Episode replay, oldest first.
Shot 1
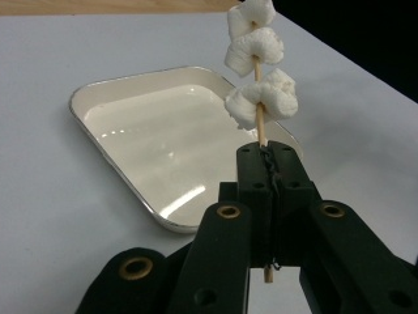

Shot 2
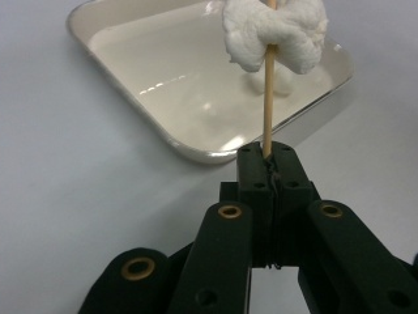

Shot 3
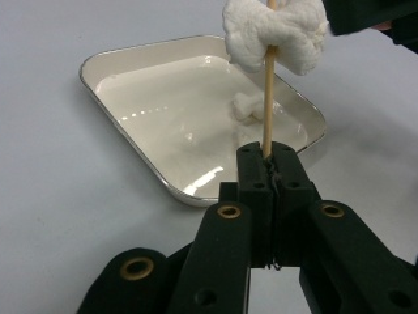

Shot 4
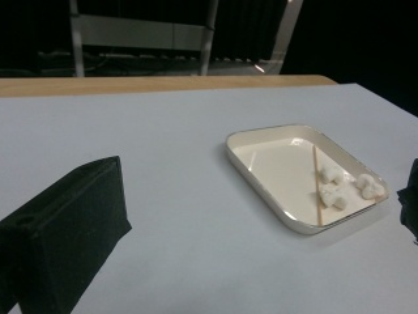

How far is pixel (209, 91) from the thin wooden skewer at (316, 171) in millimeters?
219

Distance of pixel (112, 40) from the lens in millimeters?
1636

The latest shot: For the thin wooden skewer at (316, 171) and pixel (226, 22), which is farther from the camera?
pixel (226, 22)

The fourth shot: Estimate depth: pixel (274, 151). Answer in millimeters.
344

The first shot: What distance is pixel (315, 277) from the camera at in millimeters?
69

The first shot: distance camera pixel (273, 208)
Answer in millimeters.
80

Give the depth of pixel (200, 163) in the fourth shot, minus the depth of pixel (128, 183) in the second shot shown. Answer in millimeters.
159

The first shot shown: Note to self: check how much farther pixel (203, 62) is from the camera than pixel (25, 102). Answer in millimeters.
117

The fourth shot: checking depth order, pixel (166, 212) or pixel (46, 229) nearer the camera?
pixel (46, 229)

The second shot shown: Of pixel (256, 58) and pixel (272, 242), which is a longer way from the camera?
pixel (256, 58)

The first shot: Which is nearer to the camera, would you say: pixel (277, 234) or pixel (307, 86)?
pixel (277, 234)

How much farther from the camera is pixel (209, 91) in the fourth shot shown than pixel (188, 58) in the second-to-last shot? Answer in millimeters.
187

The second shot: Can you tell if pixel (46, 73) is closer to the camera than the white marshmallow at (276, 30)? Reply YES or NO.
NO

